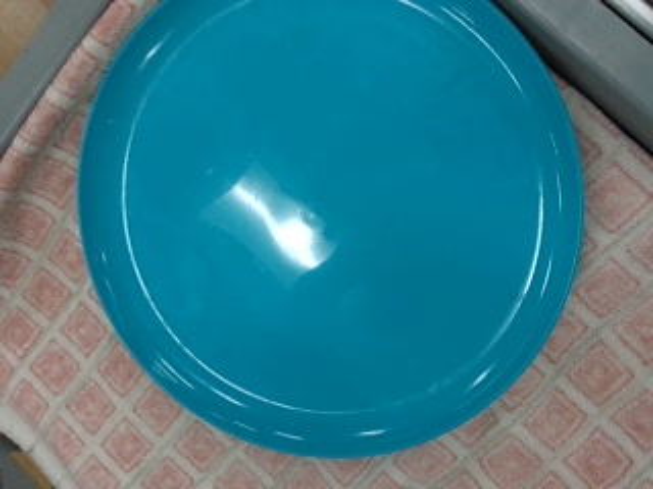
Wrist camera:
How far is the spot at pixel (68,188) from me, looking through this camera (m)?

0.246

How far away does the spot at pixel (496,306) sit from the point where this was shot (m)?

0.210

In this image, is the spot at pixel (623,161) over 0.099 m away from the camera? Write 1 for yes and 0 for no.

1

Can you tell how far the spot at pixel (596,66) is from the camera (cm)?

18.1

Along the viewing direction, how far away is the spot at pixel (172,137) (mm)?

229

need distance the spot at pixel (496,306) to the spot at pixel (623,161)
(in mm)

61

